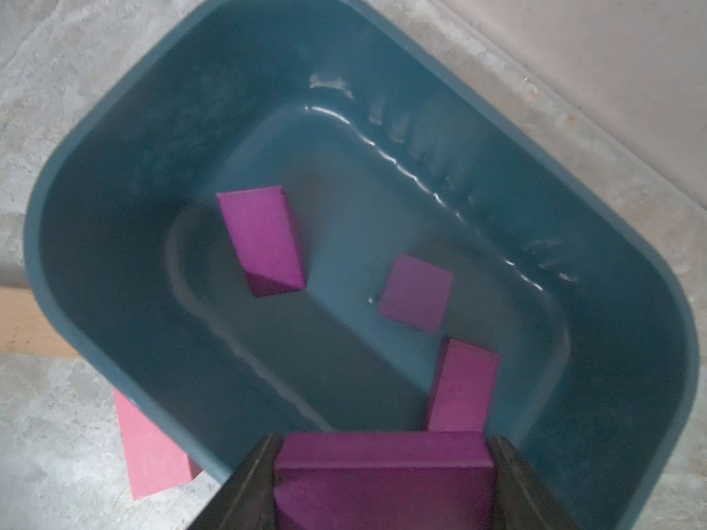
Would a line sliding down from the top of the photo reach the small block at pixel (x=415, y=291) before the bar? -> Yes
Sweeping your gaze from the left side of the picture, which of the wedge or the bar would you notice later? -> The bar
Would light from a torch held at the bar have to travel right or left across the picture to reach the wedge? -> Left
